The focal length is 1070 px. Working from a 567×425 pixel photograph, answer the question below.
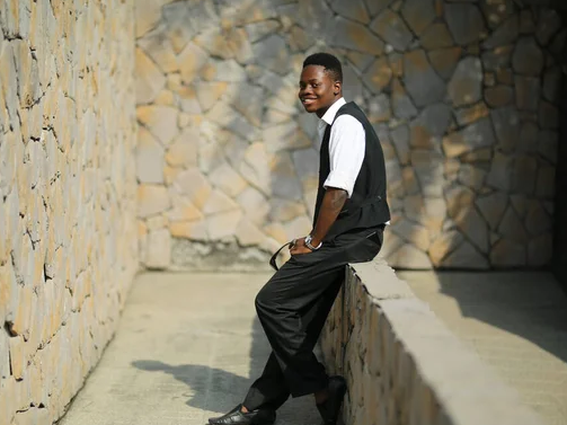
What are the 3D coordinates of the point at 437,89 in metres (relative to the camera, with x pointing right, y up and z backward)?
(1.29, 1.03, -8.95)

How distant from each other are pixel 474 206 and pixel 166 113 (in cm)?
270

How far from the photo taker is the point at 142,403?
591cm

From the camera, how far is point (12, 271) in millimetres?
4503

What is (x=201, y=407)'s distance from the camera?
5.81 m

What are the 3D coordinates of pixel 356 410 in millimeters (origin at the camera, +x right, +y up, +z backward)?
(334, -903, -4874)

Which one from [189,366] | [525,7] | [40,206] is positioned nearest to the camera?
[40,206]

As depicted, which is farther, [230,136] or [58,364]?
[230,136]

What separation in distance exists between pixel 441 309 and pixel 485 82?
2.01 m

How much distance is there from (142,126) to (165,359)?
8.80 ft

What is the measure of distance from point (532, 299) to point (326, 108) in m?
3.91

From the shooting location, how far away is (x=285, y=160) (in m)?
8.98

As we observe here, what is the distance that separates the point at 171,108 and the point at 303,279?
4.09m

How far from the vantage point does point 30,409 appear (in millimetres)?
4848

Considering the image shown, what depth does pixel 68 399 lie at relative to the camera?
19.0 feet

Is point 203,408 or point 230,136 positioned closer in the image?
point 203,408

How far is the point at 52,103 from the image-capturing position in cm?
538

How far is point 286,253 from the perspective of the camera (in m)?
9.06

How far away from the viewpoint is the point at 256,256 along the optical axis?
9099mm

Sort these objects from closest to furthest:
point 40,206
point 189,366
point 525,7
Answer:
point 40,206 < point 189,366 < point 525,7

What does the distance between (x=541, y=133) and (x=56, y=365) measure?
198 inches

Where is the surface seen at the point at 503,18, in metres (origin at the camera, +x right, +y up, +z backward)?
(1.82, 1.60, -8.87)

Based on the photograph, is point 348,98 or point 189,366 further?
point 348,98
